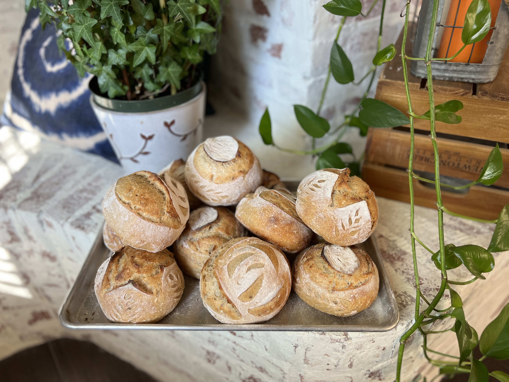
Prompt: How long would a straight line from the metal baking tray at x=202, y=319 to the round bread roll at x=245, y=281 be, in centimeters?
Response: About 9.3 cm.

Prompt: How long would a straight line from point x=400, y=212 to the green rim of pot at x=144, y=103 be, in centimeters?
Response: About 46.3 cm.

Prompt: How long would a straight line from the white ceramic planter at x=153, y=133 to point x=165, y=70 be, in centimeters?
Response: About 11.1 cm.

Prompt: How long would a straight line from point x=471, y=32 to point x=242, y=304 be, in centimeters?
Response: About 41.1 cm.

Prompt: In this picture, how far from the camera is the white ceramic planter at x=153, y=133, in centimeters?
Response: About 83.9 cm.

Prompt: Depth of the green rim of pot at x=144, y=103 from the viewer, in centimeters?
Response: About 79.9 cm.

